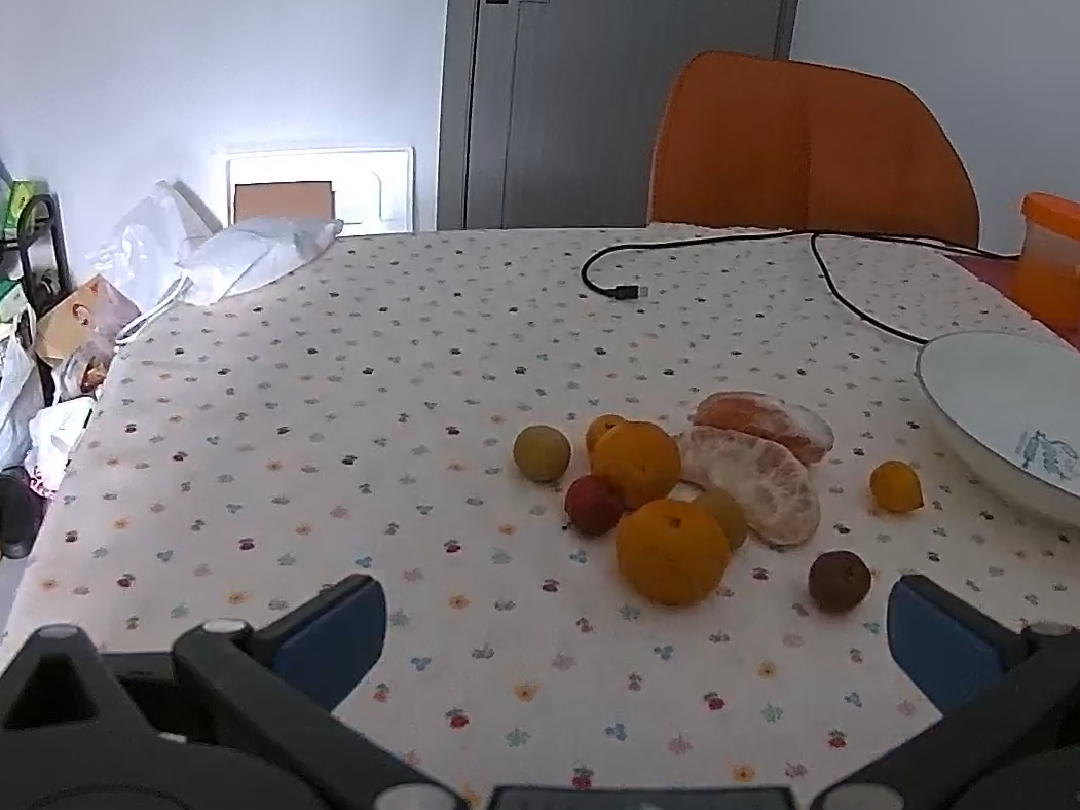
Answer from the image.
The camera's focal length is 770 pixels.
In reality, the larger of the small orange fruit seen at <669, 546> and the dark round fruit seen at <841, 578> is the small orange fruit.
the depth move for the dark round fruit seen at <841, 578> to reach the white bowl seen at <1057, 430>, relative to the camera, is farther
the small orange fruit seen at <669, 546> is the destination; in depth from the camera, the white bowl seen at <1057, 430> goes closer
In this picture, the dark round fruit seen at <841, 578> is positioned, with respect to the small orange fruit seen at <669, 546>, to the right.
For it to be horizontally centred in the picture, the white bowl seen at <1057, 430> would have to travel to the left.
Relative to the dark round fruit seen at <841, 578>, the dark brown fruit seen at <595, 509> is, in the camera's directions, 98 millimetres to the left, 25 millimetres up and 23 millimetres forward.
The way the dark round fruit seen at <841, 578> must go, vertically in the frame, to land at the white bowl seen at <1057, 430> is up.
